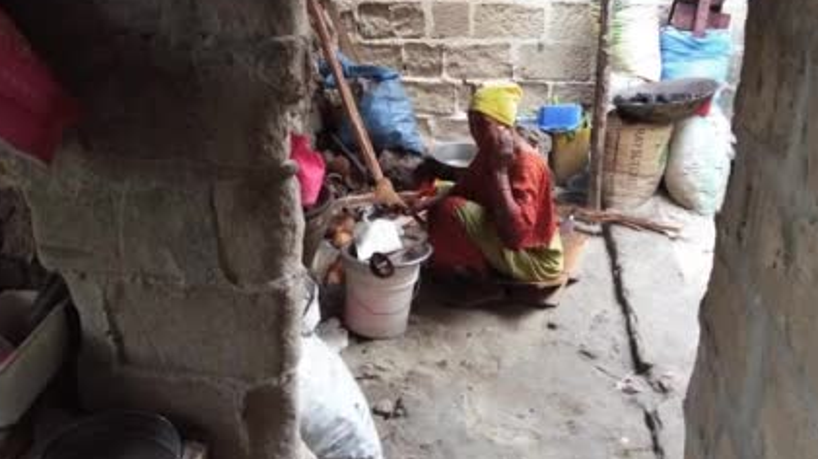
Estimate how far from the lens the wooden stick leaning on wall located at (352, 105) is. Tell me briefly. That's 4.20 m.
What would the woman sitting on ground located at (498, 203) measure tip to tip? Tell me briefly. 0.71 m, roughly.
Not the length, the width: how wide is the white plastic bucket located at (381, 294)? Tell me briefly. Probably around 0.30 m.
